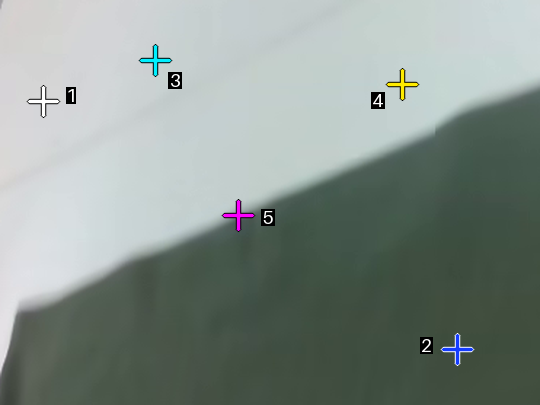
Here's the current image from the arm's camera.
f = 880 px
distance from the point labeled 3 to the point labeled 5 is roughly 0.211 m
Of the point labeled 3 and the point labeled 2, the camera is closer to the point labeled 2.
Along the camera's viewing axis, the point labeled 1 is 0.793 m out.
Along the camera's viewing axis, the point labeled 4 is 0.405 m out.
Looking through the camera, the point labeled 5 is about 0.473 m away.
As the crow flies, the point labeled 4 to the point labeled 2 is 0.148 m.
